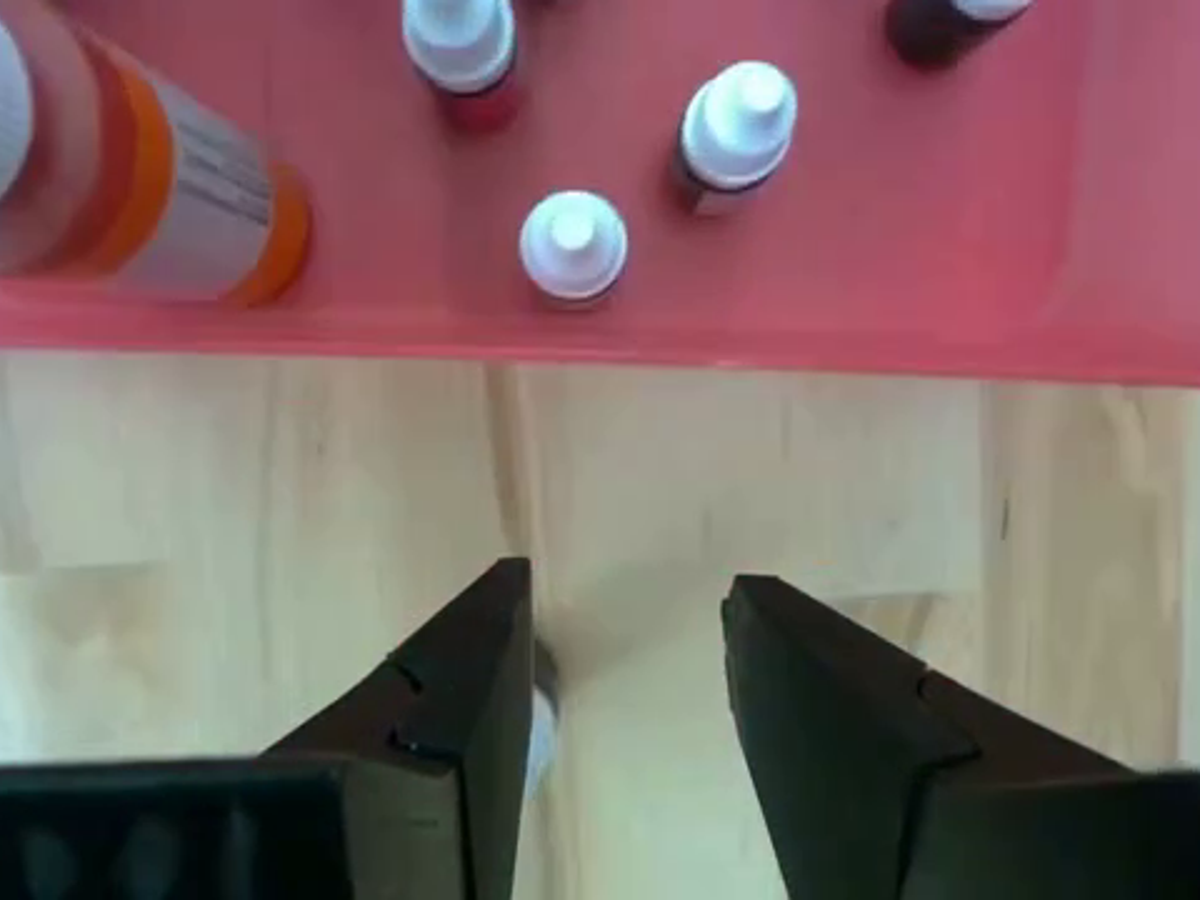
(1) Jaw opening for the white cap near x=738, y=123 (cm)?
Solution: Approximately 1.7 cm.
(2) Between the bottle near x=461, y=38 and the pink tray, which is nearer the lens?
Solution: The bottle.
